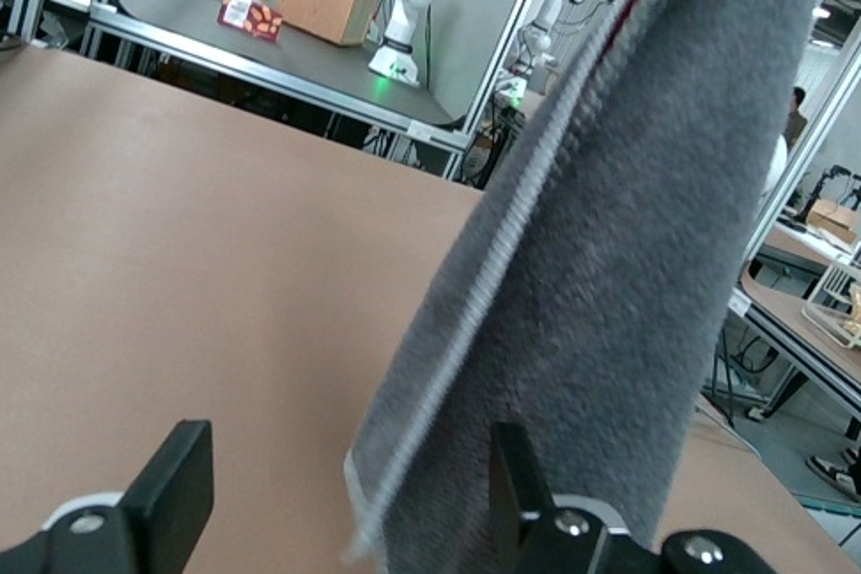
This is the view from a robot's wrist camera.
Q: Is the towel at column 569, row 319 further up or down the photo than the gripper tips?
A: up
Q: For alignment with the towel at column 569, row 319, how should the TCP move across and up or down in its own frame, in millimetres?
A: 53 mm right, then 30 mm up
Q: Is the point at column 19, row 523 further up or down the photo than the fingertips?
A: down
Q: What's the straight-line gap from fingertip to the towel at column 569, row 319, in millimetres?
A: 61 mm
